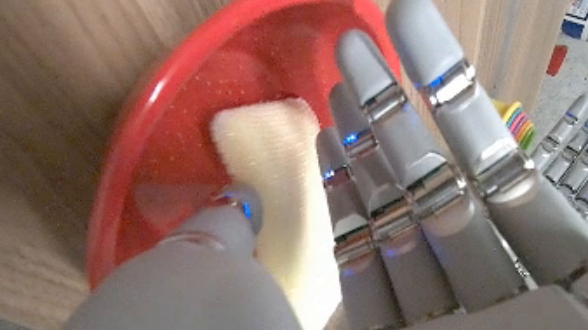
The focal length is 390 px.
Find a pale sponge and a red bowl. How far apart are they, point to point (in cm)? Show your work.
Pale sponge: pixel (265, 134), depth: about 16.8 cm
Red bowl: pixel (253, 58), depth: about 16.5 cm
Difference in the image plane: about 3.0 cm
Depth difference = 16.8 - 16.5 = 0.3 cm
Total distance = sqrt(difference in the image plane^2 + depth difference^2) = sqrt(3.0^2 + 0.3^2) = 3.0 cm
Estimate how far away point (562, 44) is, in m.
1.02
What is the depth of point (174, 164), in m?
0.17
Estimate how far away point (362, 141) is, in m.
0.13
